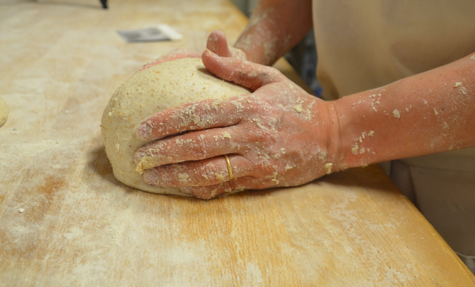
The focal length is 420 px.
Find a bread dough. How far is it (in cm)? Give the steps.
Location: (151, 102)
Edges: (108, 156), (202, 62)
Span in pixels = √((202 - 108)² + (156 - 62)²) = 133 px
Physical span ≈ 13.0 cm
Depth = focal length · physical span / span in pixels = 420 · 13.0 / 133 = 41.1 cm
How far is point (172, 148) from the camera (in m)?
0.381
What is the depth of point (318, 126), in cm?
41.7
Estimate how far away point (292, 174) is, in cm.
41.8
